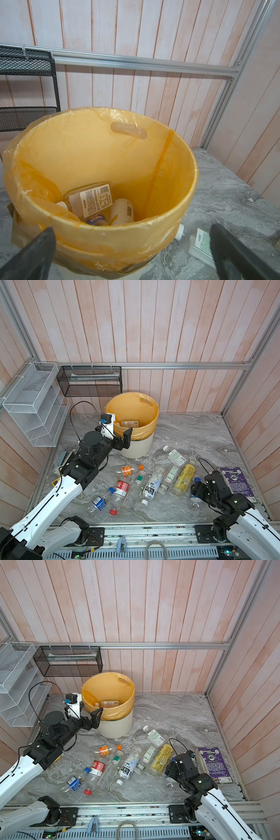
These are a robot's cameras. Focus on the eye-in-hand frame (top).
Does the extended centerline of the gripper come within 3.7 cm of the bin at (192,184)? Nope.
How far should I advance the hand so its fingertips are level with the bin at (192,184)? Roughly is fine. 9 cm.
